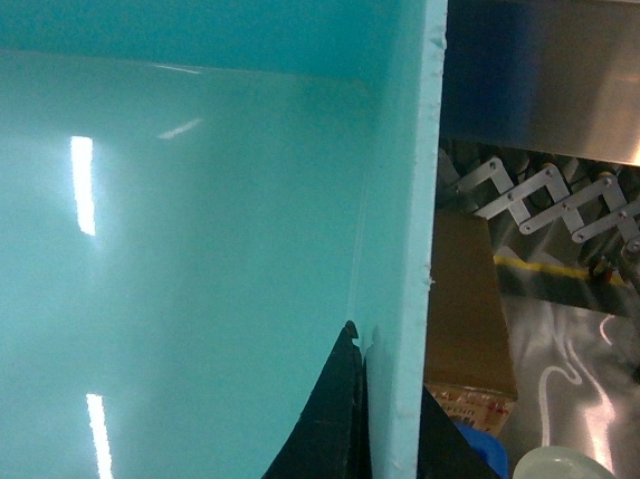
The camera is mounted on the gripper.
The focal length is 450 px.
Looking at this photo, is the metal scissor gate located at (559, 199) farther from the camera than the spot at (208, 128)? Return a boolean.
true
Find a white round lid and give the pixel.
(571, 476)
